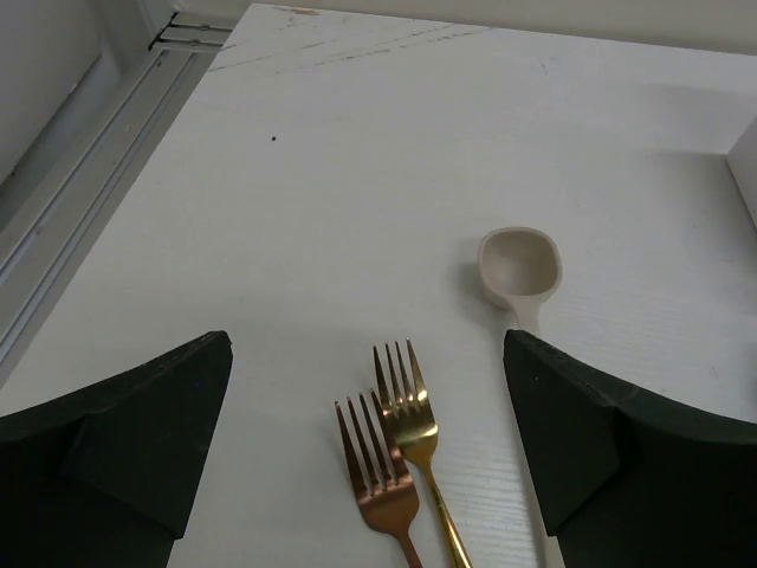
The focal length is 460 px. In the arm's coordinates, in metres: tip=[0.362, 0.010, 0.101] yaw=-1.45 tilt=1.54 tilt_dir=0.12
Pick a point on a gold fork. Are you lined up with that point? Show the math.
Gold fork: pixel (408, 414)
Where the gripper would land, going straight down: (363, 436)
Offset right in the image ≈ 0.021 m
Offset up in the image ≈ 0.010 m
Image right, in the arm's axes = (cos(yaw), sin(yaw)) = (cos(-1.45), sin(-1.45)) = (0.121, -0.993)
Image up, in the arm's axes = (-sin(yaw), cos(yaw)) = (0.993, 0.121)
Move = offset right * image right + offset up * image up = 0.021 * (0.121, -0.993) + 0.010 * (0.993, 0.121) = (0.012, -0.020) m
Goal = tip + move = (0.362, 0.010) + (0.012, -0.020) = (0.374, -0.010) m
Distance to move = sqrt(0.012^2 + (-0.020)^2) = 0.023 m
Lined up (within 0.02 m)? 0.023 >= 0.02, so no
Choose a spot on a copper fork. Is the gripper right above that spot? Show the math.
Copper fork: pixel (387, 502)
Where the gripper would land, going straight down: (363, 436)
Offset right in the image ≈ 0.012 m
Offset up in the image ≈ -0.029 m
Image right, in the arm's axes = (cos(yaw), sin(yaw)) = (cos(-1.45), sin(-1.45)) = (0.121, -0.993)
Image up, in the arm's axes = (-sin(yaw), cos(yaw)) = (0.993, 0.121)
Move = offset right * image right + offset up * image up = 0.012 * (0.121, -0.993) + (-0.029) * (0.993, 0.121) = (-0.027, -0.015) m
Goal = tip + move = (0.362, 0.010) + (-0.027, -0.015) = (0.335, -0.005) m
Distance to move = sqrt((-0.027)^2 + (-0.015)^2) = 0.031 m
Lined up (within 0.02 m)? 0.031 >= 0.02, so no
